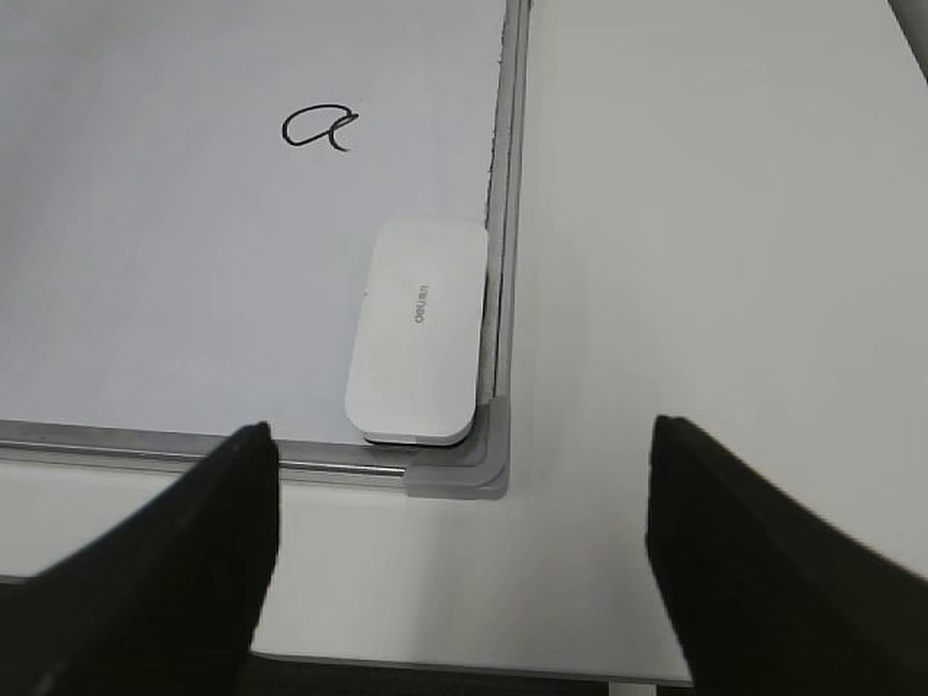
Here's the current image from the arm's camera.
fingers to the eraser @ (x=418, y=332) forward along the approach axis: 21.8 cm.
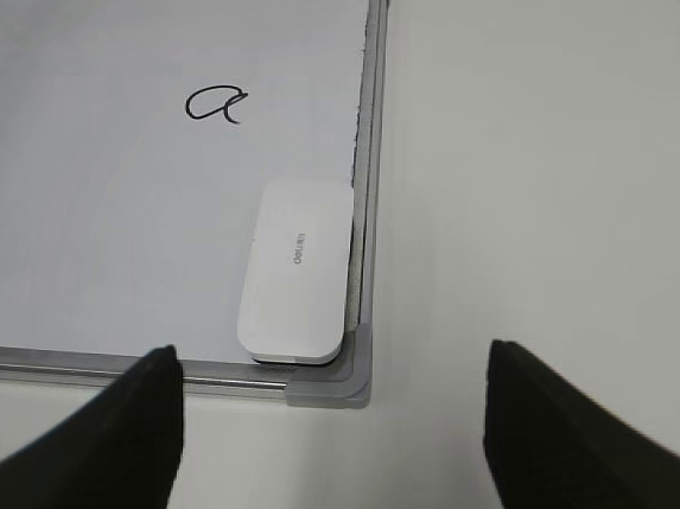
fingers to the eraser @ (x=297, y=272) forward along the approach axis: 21.9 cm.
